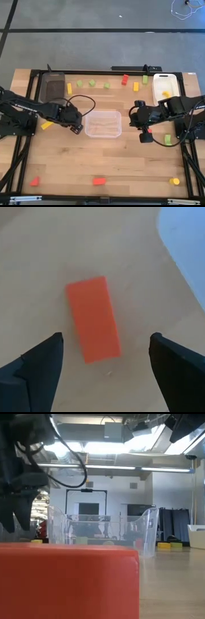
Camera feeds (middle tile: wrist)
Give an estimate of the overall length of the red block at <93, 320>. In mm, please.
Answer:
62 millimeters
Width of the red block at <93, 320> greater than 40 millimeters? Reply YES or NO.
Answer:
NO
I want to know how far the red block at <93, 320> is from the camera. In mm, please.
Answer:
138 millimeters
